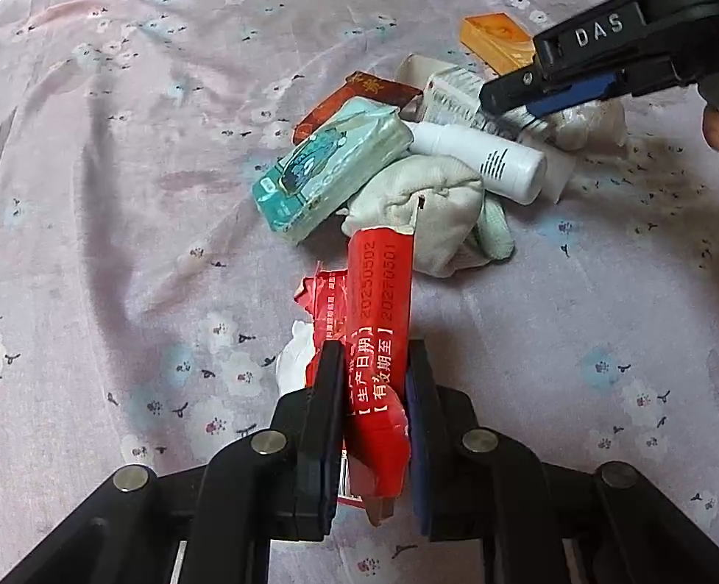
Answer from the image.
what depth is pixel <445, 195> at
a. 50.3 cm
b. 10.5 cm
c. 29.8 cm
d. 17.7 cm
d.
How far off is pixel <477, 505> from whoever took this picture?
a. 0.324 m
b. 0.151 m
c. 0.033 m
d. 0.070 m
d.
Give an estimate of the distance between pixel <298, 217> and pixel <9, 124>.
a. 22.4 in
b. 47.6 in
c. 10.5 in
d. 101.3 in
c.
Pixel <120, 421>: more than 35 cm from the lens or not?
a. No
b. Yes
a.
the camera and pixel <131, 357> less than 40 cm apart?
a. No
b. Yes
b.
